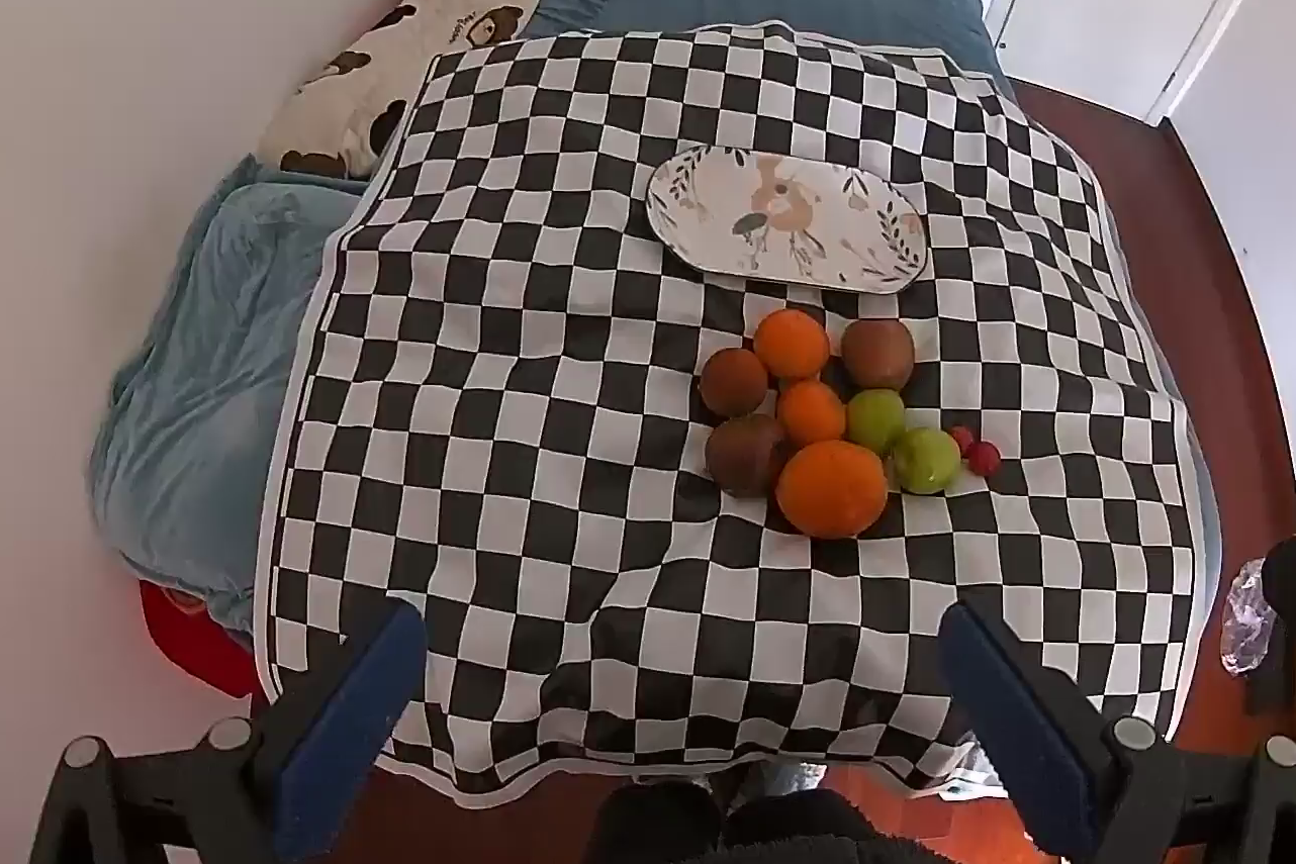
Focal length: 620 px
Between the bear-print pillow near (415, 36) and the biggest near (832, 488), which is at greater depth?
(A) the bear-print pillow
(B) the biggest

(A) the bear-print pillow

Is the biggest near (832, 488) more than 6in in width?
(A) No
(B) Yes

(A) No

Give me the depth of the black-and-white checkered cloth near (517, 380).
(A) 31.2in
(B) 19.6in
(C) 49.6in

(B) 19.6in

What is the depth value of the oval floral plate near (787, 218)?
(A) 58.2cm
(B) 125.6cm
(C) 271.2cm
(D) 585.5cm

(A) 58.2cm

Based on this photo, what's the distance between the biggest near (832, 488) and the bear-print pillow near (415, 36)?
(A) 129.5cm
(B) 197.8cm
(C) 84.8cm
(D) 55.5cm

(A) 129.5cm

